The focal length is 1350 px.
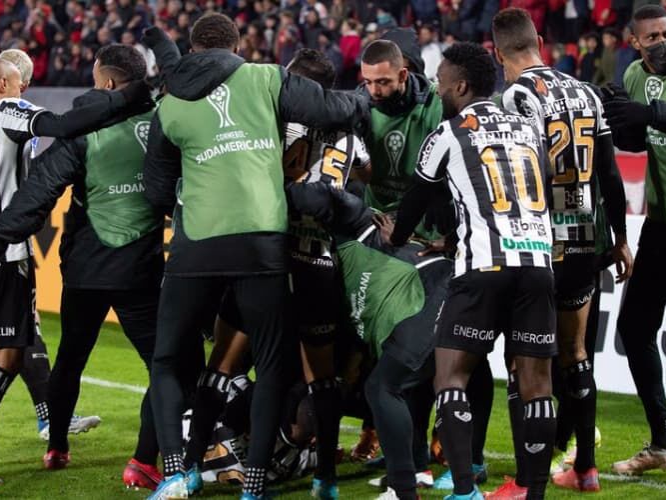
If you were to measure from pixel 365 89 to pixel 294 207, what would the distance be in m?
0.76

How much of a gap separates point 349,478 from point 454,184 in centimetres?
196

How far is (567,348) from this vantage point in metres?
6.54

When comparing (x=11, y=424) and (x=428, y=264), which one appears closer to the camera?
(x=428, y=264)

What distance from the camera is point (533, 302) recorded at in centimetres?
562

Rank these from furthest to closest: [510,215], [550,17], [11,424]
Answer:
1. [550,17]
2. [11,424]
3. [510,215]

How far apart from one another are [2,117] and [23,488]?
1.84 m

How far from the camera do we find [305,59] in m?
6.36

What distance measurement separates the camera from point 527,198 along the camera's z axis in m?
5.61

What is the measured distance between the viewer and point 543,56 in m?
16.6

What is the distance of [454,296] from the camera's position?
18.6ft

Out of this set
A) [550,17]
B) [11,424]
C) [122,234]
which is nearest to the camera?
[122,234]

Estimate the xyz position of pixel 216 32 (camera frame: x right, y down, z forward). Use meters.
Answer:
(-0.52, -0.96, 5.99)

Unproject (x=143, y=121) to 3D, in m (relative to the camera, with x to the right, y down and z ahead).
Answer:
(-0.93, -0.63, 6.60)

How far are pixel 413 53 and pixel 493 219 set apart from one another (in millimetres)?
1741

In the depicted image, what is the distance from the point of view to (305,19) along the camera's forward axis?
19122 mm

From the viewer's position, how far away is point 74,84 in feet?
70.4

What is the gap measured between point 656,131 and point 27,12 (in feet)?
65.3

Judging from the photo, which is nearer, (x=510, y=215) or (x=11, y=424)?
(x=510, y=215)

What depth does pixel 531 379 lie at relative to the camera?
572 cm

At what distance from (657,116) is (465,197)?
1170 millimetres

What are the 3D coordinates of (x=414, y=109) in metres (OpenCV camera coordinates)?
(0.41, -0.71, 6.79)

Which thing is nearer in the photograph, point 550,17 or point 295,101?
point 295,101
